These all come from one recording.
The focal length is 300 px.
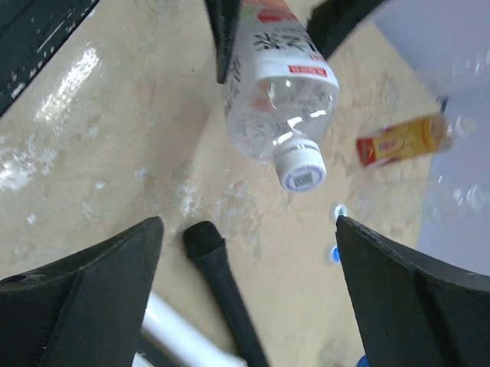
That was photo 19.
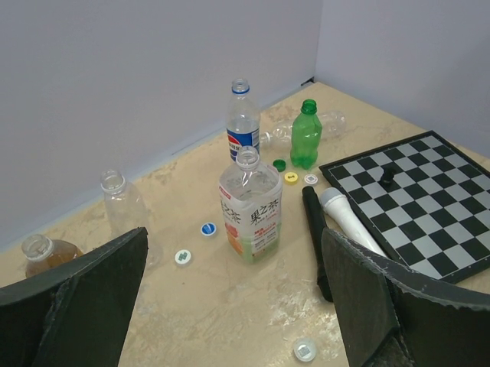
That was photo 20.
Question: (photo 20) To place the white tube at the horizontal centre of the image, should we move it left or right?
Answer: Left

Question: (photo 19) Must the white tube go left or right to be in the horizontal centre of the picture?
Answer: Right

